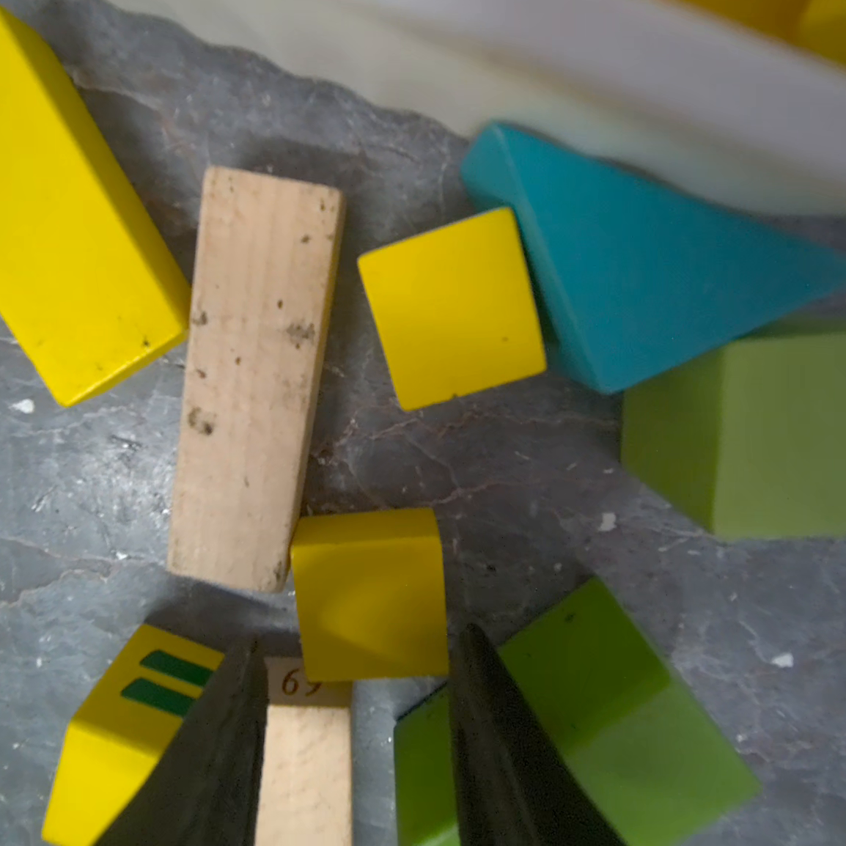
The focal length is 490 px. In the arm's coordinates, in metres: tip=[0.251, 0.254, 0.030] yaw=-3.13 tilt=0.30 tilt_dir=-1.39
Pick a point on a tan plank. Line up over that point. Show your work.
Tan plank: pixel (255, 377)
Spot straight below the gripper: (355, 669)
Error right in the picture ≈ -0.020 m
Error up in the picture ≈ 0.052 m
Picture right, in the arm's axes = (cos(yaw), sin(yaw)) = (cos(-3.13), sin(-3.13)) = (-1.000, -0.012)
Picture up, in the arm's axes = (-sin(yaw), cos(yaw)) = (0.012, -1.000)
Move = error right × picture right + error up × picture up = -0.020 × (-1.000, -0.012) + 0.052 × (0.012, -1.000) = (0.021, -0.052) m
Goal = tip + move = (0.251, 0.254) + (0.021, -0.052) = (0.272, 0.202) m
Length of the move = √(0.021² + (-0.052)²) = 0.056 m
Lined up before the move (within 0.02 m)? 0.056 ≥ 0.02, so no
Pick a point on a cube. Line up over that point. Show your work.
Cube: pixel (453, 309)
Spot straight below the gripper: (355, 669)
Error right in the picture ≈ 0.015 m
Error up in the picture ≈ 0.065 m
Picture right, in the arm's axes = (cos(yaw), sin(yaw)) = (cos(-3.13), sin(-3.13)) = (-1.000, -0.012)
Picture up, in the arm's axes = (-sin(yaw), cos(yaw)) = (0.012, -1.000)
Move = error right × picture right + error up × picture up = 0.015 × (-1.000, -0.012) + 0.065 × (0.012, -1.000) = (-0.014, -0.065) m
Goal = tip + move = (0.251, 0.254) + (-0.014, -0.065) = (0.237, 0.189) m
Length of the move = √((-0.014)² + (-0.065)²) = 0.066 m
Lined up before the move (within 0.02 m)? 0.066 ≥ 0.02, so no
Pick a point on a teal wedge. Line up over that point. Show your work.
Teal wedge: pixel (644, 271)
Spot straight below the gripper: (355, 669)
Error right in the picture ≈ 0.041 m
Error up in the picture ≈ 0.071 m
Picture right, in the arm's axes = (cos(yaw), sin(yaw)) = (cos(-3.13), sin(-3.13)) = (-1.000, -0.012)
Picture up, in the arm's axes = (-sin(yaw), cos(yaw)) = (0.012, -1.000)
Move = error right × picture right + error up × picture up = 0.041 × (-1.000, -0.012) + 0.071 × (0.012, -1.000) = (-0.040, -0.071) m
Goal = tip + move = (0.251, 0.254) + (-0.040, -0.071) = (0.211, 0.183) m
Length of the move = √((-0.040)² + (-0.071)²) = 0.081 m
Lined up before the move (within 0.02 m)? 0.081 ≥ 0.02, so no
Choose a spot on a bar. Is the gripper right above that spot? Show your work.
Bar: pixel (26, 203)
Spot straight below the gripper: (355, 669)
Error right in the picture ≈ -0.061 m
Error up in the picture ≈ 0.082 m
Picture right, in the arm's axes = (cos(yaw), sin(yaw)) = (cos(-3.13), sin(-3.13)) = (-1.000, -0.012)
Picture up, in the arm's axes = (-sin(yaw), cos(yaw)) = (0.012, -1.000)
Move = error right × picture right + error up × picture up = -0.061 × (-1.000, -0.012) + 0.082 × (0.012, -1.000) = (0.062, -0.081) m
Goal = tip + move = (0.251, 0.254) + (0.062, -0.081) = (0.313, 0.173) m
Length of the move = √(0.062² + (-0.081)²) = 0.102 m
Lined up (within 0.02 m)? 0.102 ≥ 0.02, so no
